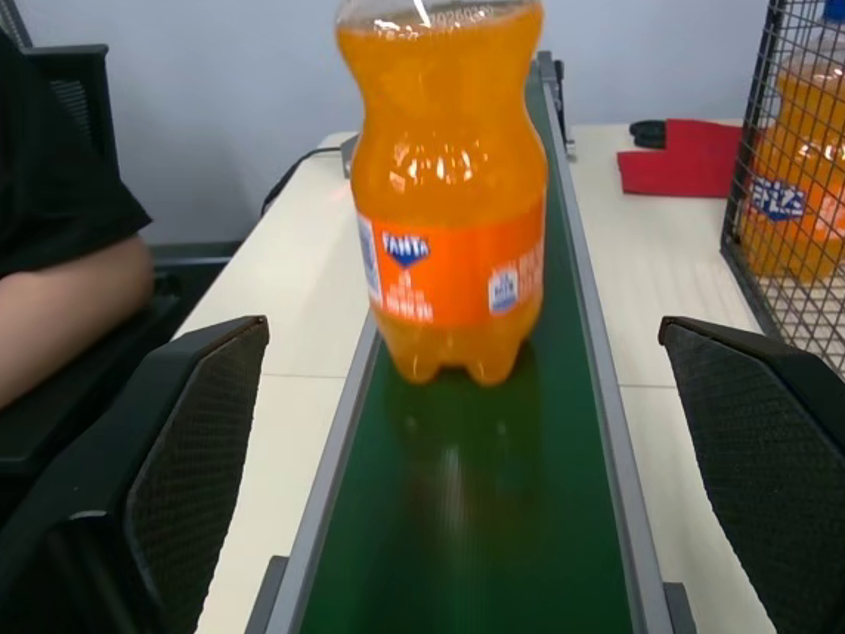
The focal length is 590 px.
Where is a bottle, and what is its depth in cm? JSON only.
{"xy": [438, 28], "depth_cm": 14.9}
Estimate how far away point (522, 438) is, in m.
0.173
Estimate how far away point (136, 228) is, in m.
0.524
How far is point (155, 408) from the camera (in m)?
0.065
